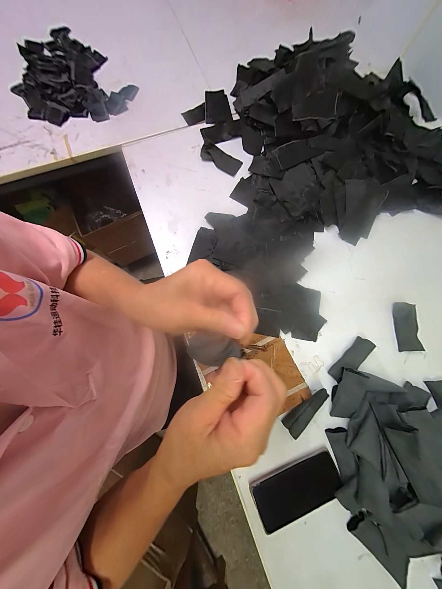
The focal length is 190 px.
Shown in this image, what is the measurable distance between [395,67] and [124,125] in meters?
0.81

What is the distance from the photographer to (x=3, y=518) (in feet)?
0.44

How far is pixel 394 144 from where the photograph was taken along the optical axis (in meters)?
0.48

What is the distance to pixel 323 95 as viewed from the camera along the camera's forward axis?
1.521 feet

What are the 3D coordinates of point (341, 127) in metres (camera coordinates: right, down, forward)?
(0.317, -0.439, 0.494)

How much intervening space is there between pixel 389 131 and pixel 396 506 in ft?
2.57

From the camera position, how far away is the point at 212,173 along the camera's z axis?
49.9 centimetres

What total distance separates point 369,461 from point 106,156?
933mm

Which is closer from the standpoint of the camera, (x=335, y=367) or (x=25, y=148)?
(x=335, y=367)

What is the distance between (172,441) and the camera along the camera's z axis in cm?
13.6

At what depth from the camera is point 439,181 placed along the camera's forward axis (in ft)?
1.55

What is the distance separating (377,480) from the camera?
30.7 centimetres

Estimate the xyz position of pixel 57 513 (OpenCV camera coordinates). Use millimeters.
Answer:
(-132, 178, 152)

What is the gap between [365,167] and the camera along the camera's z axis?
45.0 cm

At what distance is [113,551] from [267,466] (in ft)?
0.90

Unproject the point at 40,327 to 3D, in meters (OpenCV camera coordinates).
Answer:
(-0.164, 0.030, 0.170)

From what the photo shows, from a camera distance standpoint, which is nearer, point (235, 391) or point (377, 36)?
point (235, 391)

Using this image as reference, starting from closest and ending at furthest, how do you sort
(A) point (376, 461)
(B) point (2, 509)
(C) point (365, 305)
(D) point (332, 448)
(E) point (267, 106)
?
1. (B) point (2, 509)
2. (A) point (376, 461)
3. (D) point (332, 448)
4. (C) point (365, 305)
5. (E) point (267, 106)

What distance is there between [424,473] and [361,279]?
34.2 cm

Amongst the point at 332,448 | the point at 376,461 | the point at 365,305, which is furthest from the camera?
the point at 365,305

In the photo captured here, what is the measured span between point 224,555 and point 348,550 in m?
1.02

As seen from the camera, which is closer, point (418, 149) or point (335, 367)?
point (335, 367)

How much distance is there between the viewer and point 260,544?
327mm
